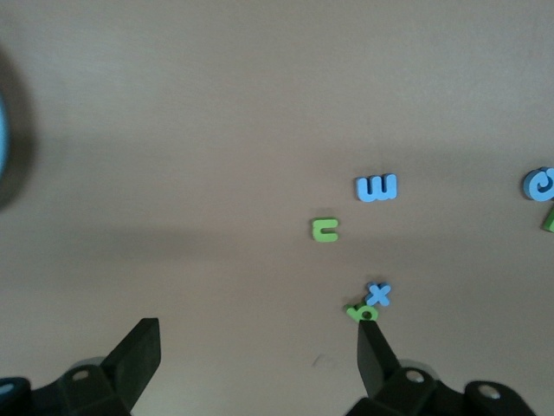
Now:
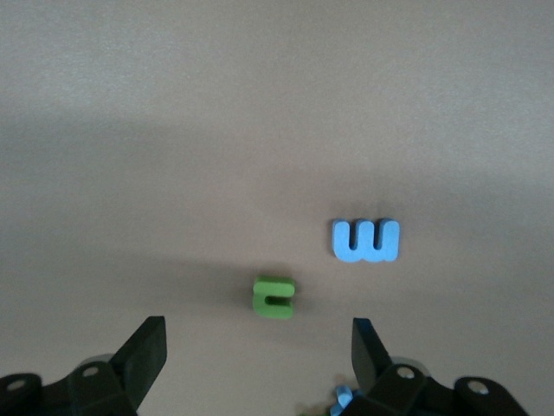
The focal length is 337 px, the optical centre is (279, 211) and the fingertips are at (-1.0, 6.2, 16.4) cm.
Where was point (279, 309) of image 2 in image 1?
[329, 235]
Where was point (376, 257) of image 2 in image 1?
[384, 197]
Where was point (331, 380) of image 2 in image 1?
[364, 279]
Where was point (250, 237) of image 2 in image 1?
[307, 193]
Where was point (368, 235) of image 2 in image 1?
[378, 184]
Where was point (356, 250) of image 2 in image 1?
[372, 194]
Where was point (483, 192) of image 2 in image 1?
[443, 151]
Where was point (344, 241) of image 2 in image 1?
[364, 190]
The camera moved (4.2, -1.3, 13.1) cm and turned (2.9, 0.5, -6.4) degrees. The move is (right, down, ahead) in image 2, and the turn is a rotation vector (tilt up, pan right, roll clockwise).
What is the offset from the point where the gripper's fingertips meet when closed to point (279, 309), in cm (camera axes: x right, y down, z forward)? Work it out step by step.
Match in image 1: (329, 235)
Lens distortion: small
Without the rotation = (329, 235) rotated by (-2.9, -0.5, 6.4) degrees = (322, 257)
Shift in y = 257 − 309 = -52 px
Pixels from centre = 257 − 211 = 46 px
Depth = (focal length × move down − pixels from centre × move ahead) ÷ shift = (337 × (-1.3) − 46 × 13.1) ÷ (-52) = (-438.1 − 602.6) ÷ (-52) = -1040.7 ÷ (-52) = 20.0 cm
Right of the camera = (x − centre x) × depth ÷ focal length = (279 − 279) × 20.0 ÷ 337 = 0.0 cm
Down from the camera = (y − centre y) × depth ÷ focal length = (309 − 211) × 20.0 ÷ 337 = 5.8 cm
From the fingertips = (right, down, depth) − fingertips = (0.0, 5.8, 20.0) − (-1.0, 6.2, 16.4) = (1.0, -0.4, 3.6) cm
Between the fingers? no
